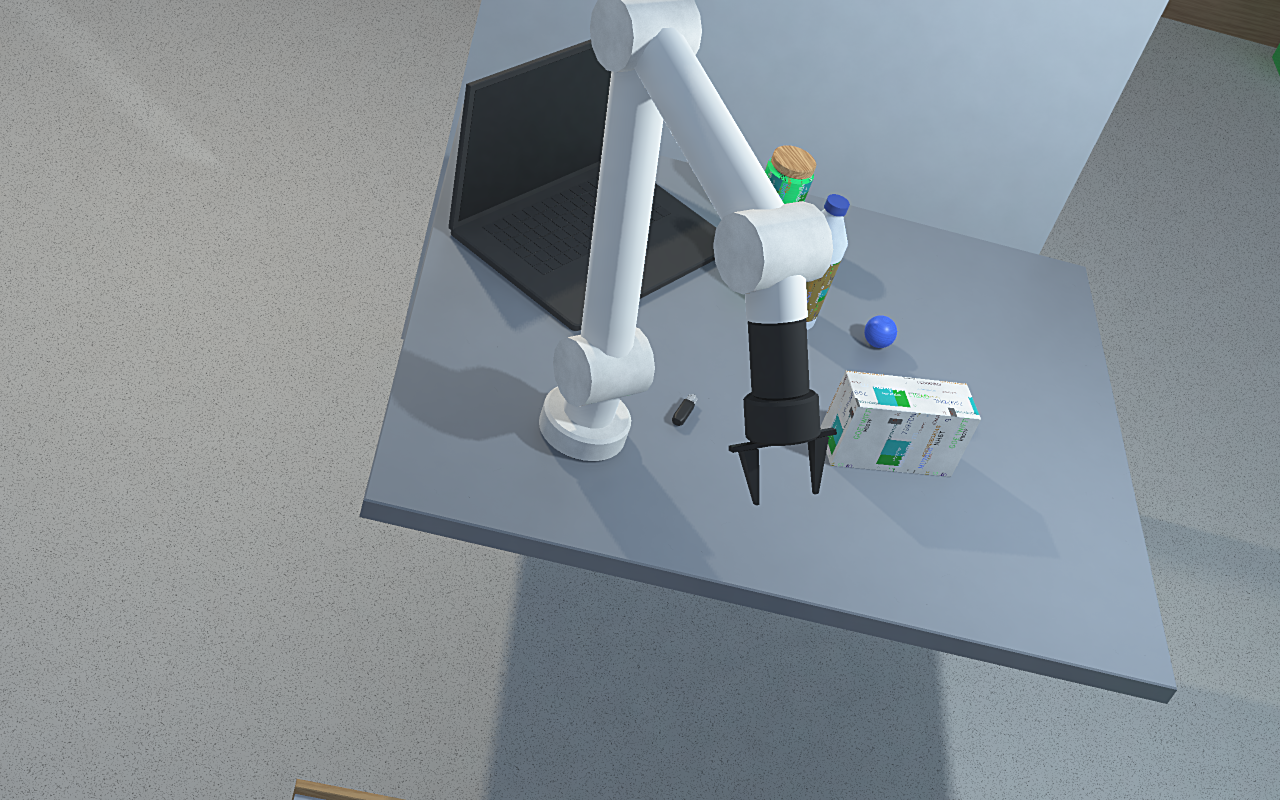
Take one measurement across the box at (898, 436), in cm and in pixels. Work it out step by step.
Actual size ≈ 11.7 cm
Edges: (895, 471), (905, 377)
Apparent size = √((905 - 895)² + (471 - 377)²) = 95 px
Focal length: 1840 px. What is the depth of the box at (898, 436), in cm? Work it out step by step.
Distance from the camera = focal length · actual size / apparent size = 1840 · 11.7 / 95 = 226.6 cm
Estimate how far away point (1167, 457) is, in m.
3.533
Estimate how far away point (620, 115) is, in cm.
193.4
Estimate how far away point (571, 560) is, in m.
2.036
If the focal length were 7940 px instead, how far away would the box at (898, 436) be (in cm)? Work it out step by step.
Distance from the camera = focal length · actual size / apparent size = 7940 · 11.7 / 95 = 977.9 cm
